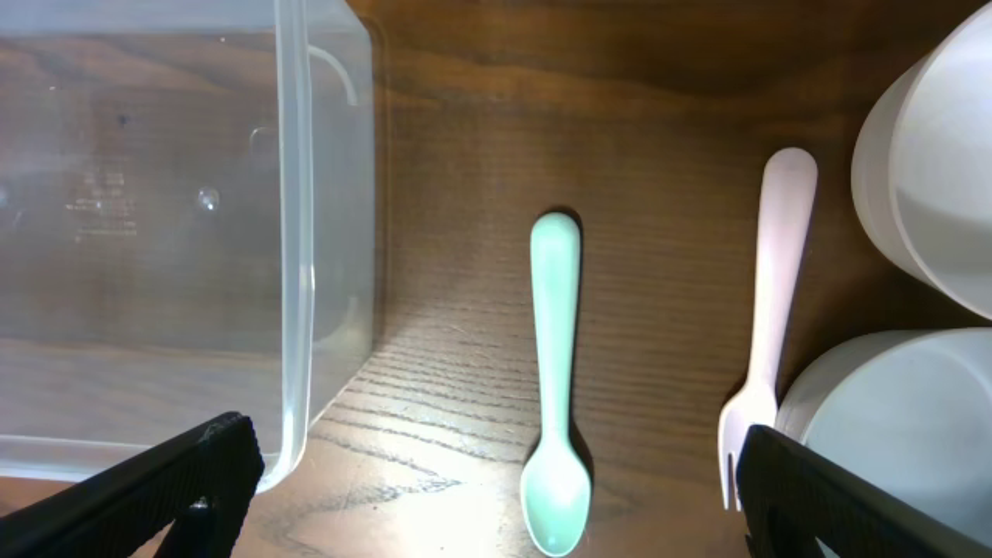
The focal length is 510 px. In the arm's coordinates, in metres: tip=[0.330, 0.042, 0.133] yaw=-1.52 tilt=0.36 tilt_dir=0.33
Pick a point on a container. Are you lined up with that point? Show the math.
Container: at (188, 155)
Going straight down, the gripper lands at: (524, 324)
Error right in the image ≈ -0.167 m
Error up in the image ≈ 0.082 m
Image right, in the arm's axes = (cos(yaw), sin(yaw)) = (cos(-1.52), sin(-1.52)) = (0.051, -0.999)
Image up, in the arm's axes = (-sin(yaw), cos(yaw)) = (0.999, 0.051)
Move = error right × image right + error up × image up = -0.167 × (0.051, -0.999) + 0.082 × (0.999, 0.051) = (0.073, 0.171) m
Target = tip + move = (0.330, 0.042) + (0.073, 0.171) = (0.403, 0.213) m
Distance to move = √(0.073² + 0.171²) = 0.186 m
Lined up (within 0.02 m)? 0.186 ≥ 0.02, so no
